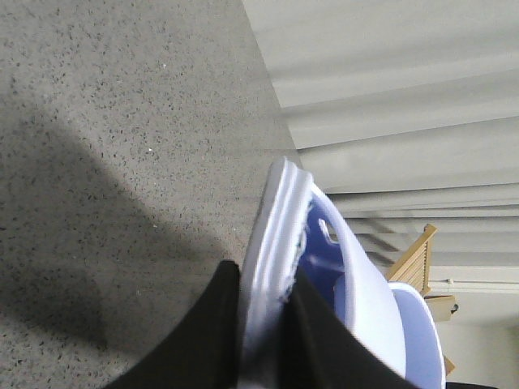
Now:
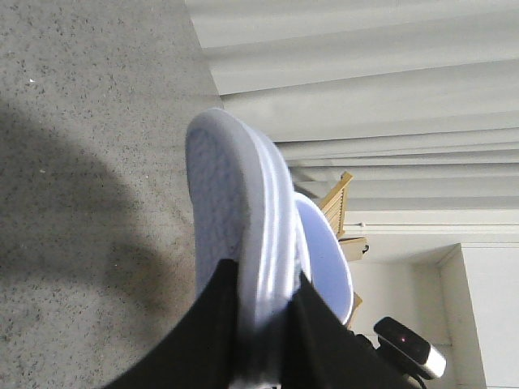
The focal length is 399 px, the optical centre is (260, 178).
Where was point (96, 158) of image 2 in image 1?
[194, 213]
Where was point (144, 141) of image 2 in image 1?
[233, 196]
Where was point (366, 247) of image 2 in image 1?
[455, 306]
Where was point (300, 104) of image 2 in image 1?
[377, 156]
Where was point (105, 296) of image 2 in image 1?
hidden
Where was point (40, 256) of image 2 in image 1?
[150, 303]
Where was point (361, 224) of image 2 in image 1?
[448, 281]
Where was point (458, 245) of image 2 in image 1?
out of view
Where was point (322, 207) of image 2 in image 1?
[404, 261]
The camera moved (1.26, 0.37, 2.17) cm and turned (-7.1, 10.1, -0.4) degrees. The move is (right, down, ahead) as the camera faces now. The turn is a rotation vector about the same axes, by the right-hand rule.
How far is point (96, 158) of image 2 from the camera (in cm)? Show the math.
Same point in image 1: (194, 213)
Lens distortion: small
With the camera's turn undone = (194, 213) rotated by (7.1, -10.1, 0.4) degrees = (119, 163)
Shift in x = 119 - 96 = 23 px
Pixels from centre = 119 - 260 = -141 px
Depth = (focal length · move right - pixels from centre · move ahead) / shift = (399 · 1.26 - (-141) · 2.17) / 23 = (502.74 - (-305.97)) / 23 = 808.71 / 23 = 35.2 cm
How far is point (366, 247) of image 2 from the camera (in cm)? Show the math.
Same point in image 1: (455, 306)
Lens distortion: small
With the camera's turn undone = (455, 306) rotated by (7.1, -10.1, 0.4) degrees = (369, 248)
Shift in x = 369 - 366 = 3 px, too small to triangulate
Depth ≈ 166.8 cm
